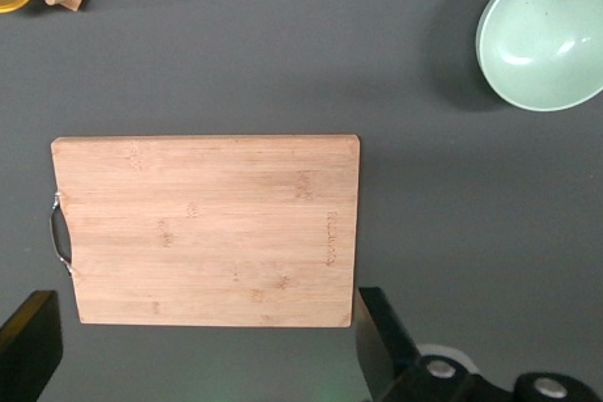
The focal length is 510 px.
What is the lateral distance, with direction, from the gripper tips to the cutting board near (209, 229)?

left: 26 millimeters

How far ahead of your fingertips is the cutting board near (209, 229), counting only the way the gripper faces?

~399 millimeters

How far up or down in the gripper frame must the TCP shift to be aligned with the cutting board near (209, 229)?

down: 85 millimeters

